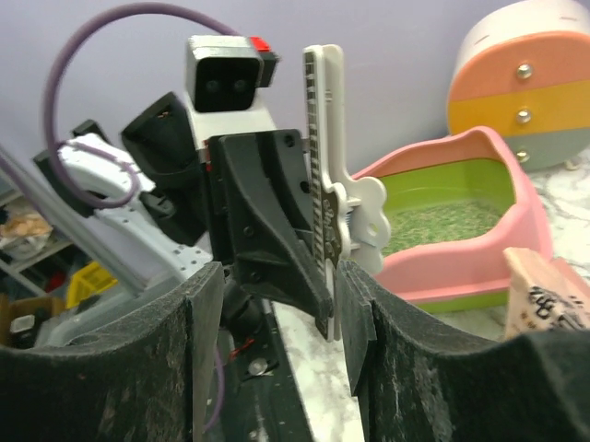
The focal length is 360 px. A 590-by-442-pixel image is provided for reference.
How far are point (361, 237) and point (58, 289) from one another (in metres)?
2.792

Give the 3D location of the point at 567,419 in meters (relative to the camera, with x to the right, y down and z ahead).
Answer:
(0.023, 0.017, 0.031)

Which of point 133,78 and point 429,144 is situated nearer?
point 429,144

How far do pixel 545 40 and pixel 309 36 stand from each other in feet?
1.255

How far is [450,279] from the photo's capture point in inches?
18.02

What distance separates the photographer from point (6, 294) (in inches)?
90.01

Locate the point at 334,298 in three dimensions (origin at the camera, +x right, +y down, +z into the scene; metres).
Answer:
(0.019, 0.039, 0.185)

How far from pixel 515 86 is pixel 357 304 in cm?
59.8

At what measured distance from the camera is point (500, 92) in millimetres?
566

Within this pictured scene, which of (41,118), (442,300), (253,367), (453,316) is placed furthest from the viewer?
(41,118)

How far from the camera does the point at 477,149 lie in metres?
0.585

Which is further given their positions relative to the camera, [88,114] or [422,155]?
[88,114]

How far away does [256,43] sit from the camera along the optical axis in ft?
0.795

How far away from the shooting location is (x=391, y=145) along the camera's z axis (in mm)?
862

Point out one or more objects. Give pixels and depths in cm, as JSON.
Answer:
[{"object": "clip", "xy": [324, 184], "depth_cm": 16.1}]

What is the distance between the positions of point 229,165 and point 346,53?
1.959 feet

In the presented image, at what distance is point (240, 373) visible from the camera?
59.3 cm

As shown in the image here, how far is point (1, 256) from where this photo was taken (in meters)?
2.168
